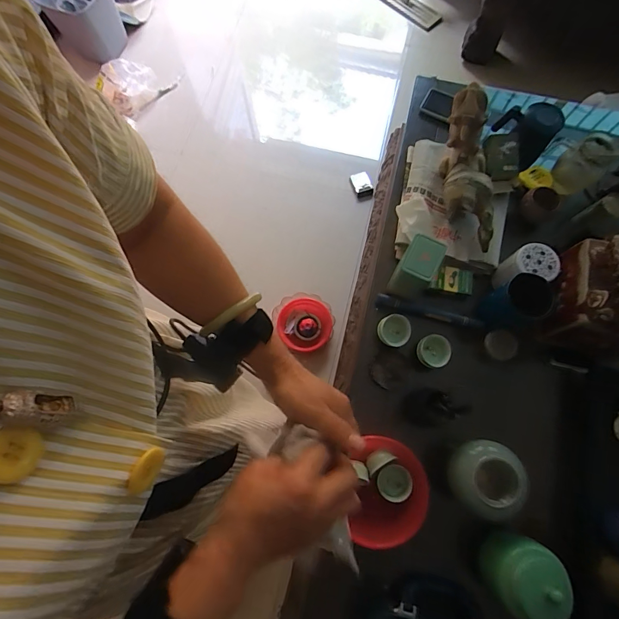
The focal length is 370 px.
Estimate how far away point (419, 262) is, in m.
0.701
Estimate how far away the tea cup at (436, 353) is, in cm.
73.9
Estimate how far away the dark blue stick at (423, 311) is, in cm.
79.2
